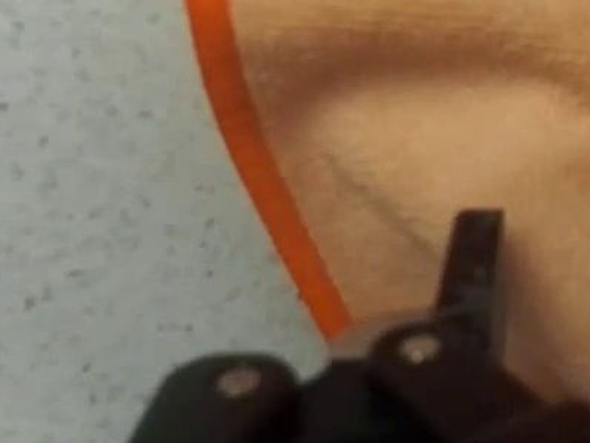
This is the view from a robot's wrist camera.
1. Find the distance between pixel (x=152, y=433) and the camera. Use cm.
11.2 centimetres
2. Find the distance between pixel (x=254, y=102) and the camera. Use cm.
17.5 centimetres
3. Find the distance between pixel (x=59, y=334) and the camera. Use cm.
21.2 centimetres
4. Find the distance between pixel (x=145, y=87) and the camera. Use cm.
19.4 centimetres
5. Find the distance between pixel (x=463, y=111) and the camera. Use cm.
17.6 centimetres
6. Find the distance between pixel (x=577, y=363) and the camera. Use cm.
17.5 centimetres
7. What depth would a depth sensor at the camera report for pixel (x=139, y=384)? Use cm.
21.4 centimetres
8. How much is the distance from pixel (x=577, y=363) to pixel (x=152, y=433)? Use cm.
8.6 centimetres
